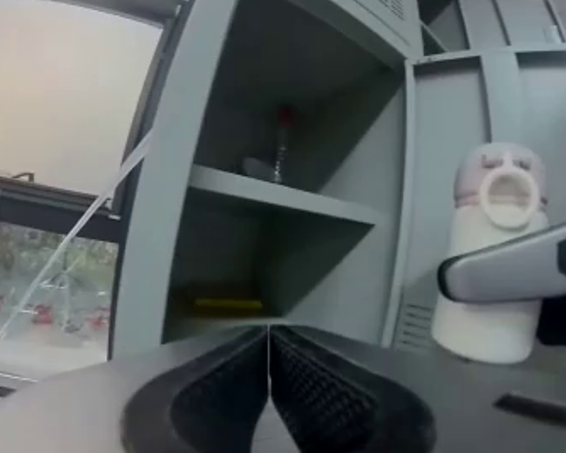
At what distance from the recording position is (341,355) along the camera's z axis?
3.16 inches

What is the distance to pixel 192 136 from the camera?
0.520 feet

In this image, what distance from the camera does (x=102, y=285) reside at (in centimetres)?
78.9

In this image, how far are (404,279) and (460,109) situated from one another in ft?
0.717

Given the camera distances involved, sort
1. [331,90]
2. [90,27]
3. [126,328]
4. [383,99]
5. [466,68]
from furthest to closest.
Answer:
1. [90,27]
2. [331,90]
3. [383,99]
4. [466,68]
5. [126,328]

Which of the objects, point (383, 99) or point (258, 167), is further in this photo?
point (258, 167)

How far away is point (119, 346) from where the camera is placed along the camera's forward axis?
142 mm

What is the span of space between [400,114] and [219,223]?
435mm

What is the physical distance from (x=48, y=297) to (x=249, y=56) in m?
1.006

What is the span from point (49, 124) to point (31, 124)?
7.5 centimetres

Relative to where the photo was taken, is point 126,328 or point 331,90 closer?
point 126,328

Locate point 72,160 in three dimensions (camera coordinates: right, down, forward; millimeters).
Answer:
(-730, -214, 701)

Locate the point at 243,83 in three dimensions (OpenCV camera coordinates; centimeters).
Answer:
(-7.6, -27.8, 44.9)

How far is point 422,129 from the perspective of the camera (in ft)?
0.964

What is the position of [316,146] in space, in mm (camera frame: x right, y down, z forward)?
(66, -156, 485)

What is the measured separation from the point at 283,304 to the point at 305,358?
0.434 meters

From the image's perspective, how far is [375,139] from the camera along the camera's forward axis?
36.5 cm

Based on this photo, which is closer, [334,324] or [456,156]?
[456,156]

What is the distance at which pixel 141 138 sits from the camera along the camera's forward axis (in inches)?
28.92

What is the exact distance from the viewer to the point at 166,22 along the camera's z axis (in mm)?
734

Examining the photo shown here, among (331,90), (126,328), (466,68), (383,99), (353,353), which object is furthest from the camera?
(331,90)

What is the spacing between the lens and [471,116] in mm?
254

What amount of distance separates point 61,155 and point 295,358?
1.011m
